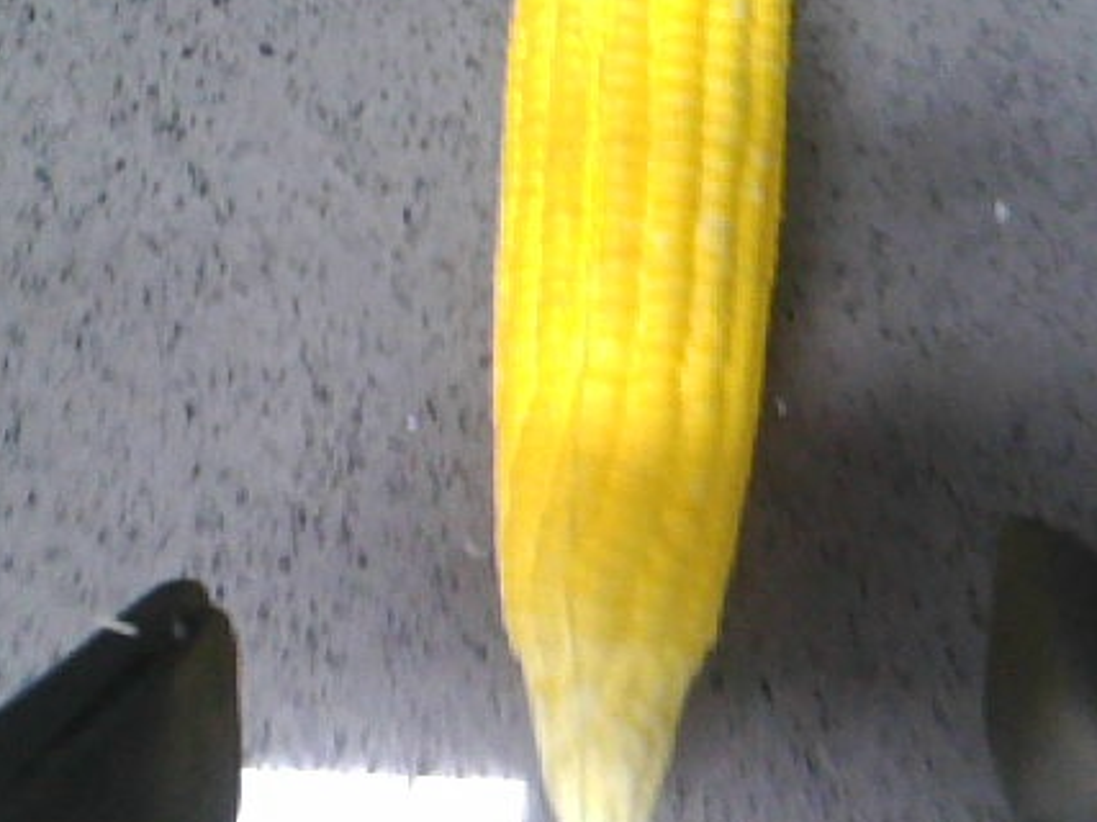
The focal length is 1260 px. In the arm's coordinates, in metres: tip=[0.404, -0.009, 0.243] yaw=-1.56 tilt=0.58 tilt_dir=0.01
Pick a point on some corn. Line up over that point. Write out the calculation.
Corn: at (643, 242)
Where the gripper would land: (627, 639)
Offset right in the image ≈ 0.005 m
Offset up in the image ≈ 0.063 m
Image right, in the arm's axes = (cos(yaw), sin(yaw)) = (cos(-1.56), sin(-1.56)) = (0.011, -1.000)
Image up, in the arm's axes = (-sin(yaw), cos(yaw)) = (1.000, 0.011)
Move = offset right · image right + offset up · image up = 0.005 · (0.011, -1.000) + 0.063 · (1.000, 0.011) = (0.063, -0.004) m
Goal = tip + move = (0.404, -0.009) + (0.063, -0.004) = (0.467, -0.013) m
Distance to move = √(0.063² + (-0.004)²) = 0.063 m
Lined up to begin with (within 0.02 m)? 0.063 ≥ 0.02, so no
